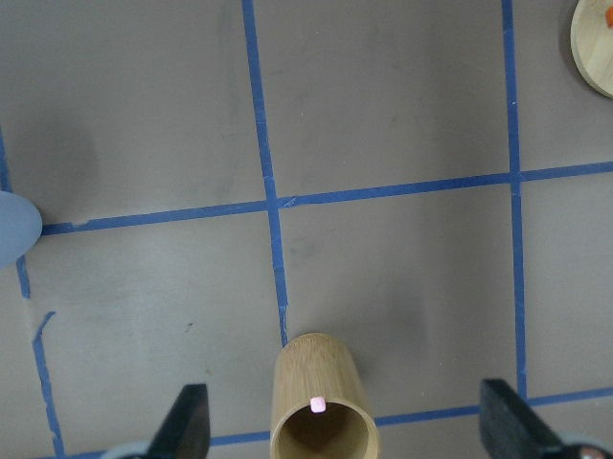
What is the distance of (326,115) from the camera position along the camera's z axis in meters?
0.414

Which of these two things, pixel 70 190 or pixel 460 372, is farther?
pixel 460 372

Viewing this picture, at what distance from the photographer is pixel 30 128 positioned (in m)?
0.406

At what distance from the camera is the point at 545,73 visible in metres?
0.416

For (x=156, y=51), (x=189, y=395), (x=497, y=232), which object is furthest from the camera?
(x=497, y=232)

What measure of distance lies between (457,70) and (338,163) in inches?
5.53

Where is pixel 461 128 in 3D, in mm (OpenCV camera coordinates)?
(142, -93, 421)

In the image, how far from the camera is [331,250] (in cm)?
43.4

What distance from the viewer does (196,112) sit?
1.343ft

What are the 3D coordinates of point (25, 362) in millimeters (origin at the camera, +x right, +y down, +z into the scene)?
(-287, 137, 440)

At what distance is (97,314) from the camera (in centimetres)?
43.5

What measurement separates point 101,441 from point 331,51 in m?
0.454

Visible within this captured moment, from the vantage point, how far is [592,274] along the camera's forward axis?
449 millimetres

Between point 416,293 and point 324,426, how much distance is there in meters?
0.155

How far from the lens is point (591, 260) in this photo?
1.464 ft

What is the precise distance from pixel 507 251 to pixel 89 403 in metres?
0.449

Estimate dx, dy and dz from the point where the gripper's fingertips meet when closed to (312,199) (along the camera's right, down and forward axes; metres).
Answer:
(-0.010, -0.086, 0.266)

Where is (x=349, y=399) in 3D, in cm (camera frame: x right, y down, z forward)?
(2.7, 12.8, 32.7)

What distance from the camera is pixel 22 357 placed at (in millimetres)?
439

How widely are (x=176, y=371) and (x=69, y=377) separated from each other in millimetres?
108

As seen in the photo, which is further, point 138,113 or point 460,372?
point 460,372

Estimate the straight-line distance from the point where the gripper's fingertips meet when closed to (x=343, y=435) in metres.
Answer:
0.260

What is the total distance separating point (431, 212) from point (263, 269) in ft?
0.567

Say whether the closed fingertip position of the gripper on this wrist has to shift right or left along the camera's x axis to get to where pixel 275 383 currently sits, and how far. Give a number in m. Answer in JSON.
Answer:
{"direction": "left", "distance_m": 0.044}

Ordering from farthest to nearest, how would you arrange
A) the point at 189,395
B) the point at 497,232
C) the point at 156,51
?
the point at 497,232, the point at 156,51, the point at 189,395

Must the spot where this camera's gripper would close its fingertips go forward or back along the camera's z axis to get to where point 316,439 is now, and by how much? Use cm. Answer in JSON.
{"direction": "forward", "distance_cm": 23.6}

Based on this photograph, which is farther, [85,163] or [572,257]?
[572,257]
